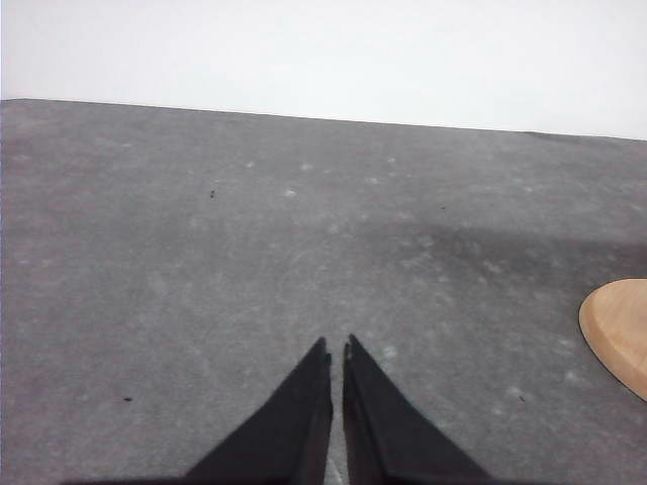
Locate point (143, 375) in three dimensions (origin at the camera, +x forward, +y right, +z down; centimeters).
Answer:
(26.3, -11.0, 7.6)

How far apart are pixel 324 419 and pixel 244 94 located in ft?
2.180

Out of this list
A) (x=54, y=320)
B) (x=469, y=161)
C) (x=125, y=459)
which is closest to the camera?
(x=125, y=459)

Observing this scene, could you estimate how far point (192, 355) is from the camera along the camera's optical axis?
279mm

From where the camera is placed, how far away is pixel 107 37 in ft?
2.102

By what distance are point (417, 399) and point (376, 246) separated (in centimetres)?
16.8

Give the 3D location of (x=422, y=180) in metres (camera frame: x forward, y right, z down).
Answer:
(0.547, 0.102, -0.073)

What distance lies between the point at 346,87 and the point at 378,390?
65.7 centimetres

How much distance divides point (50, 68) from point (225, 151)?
1.037 ft

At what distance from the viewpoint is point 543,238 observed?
1.467ft

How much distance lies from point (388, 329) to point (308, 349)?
59 millimetres

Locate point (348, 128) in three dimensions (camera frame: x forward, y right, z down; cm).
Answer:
(69.2, 1.7, -17.1)

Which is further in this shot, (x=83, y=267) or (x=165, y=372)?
(x=83, y=267)

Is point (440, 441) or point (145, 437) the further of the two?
point (145, 437)

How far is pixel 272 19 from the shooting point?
0.642 meters

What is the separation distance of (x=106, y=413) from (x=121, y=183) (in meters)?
0.289

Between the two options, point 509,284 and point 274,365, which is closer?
point 274,365

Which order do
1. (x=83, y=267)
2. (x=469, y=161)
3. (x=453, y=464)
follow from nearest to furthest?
(x=453, y=464) → (x=83, y=267) → (x=469, y=161)

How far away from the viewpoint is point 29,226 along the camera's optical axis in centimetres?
38.5

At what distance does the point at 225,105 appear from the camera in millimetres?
701

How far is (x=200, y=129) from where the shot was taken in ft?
2.063

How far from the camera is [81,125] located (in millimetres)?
600

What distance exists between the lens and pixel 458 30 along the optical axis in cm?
66.3
